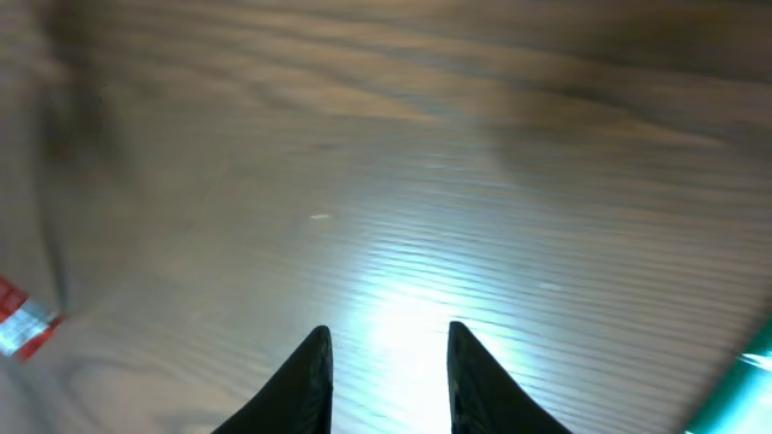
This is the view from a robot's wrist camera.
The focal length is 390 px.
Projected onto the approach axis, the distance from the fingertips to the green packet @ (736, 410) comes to 3.5 centimetres.
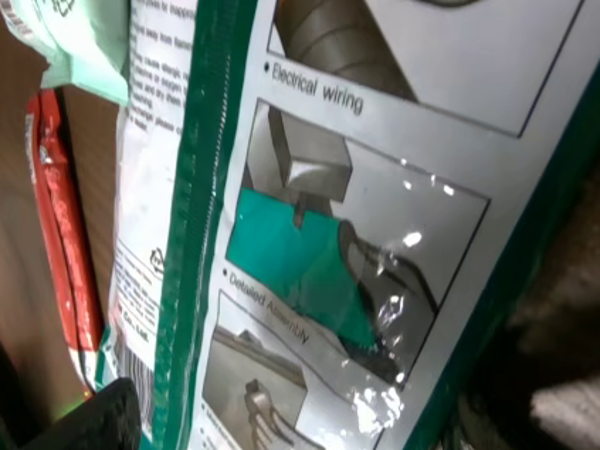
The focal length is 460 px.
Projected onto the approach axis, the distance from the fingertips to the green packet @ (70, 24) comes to 7.5 centimetres.
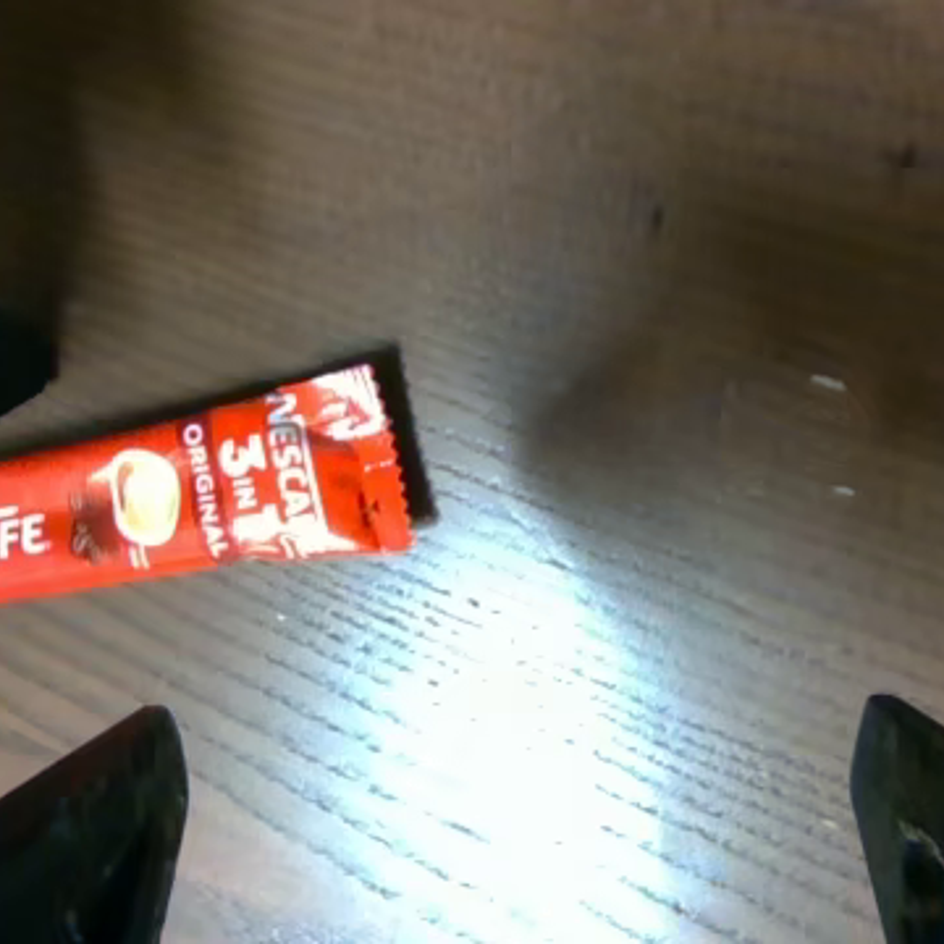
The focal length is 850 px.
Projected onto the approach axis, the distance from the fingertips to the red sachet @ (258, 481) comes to 7.1 centimetres.
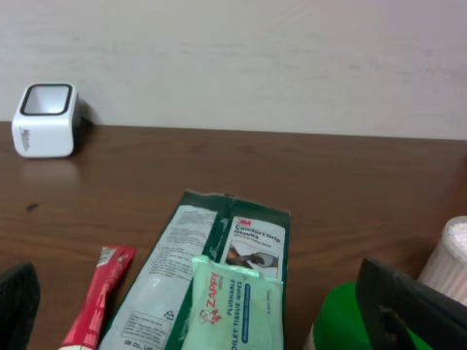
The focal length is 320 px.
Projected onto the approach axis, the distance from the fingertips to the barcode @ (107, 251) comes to 18.7 centimetres.
